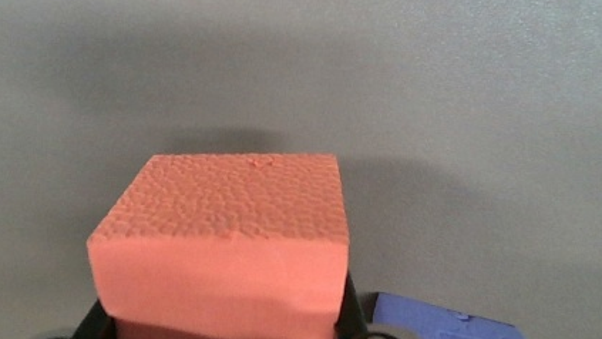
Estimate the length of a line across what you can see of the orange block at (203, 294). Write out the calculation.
Actual span ~ 5.4 cm
Endpoints: (98, 294), (342, 294)
Apparent span = 342 - 98 = 244 px
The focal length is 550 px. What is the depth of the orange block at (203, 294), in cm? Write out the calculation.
Depth = focal length * actual span / apparent span = 550 * 5.4 / 244 = 12.2 cm
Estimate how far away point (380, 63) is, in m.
0.217
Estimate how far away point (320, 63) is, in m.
0.221
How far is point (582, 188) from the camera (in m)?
0.213
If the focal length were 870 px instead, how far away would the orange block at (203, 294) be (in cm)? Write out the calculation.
Depth = focal length * actual span / apparent span = 870 * 5.4 / 244 = 19.3 cm
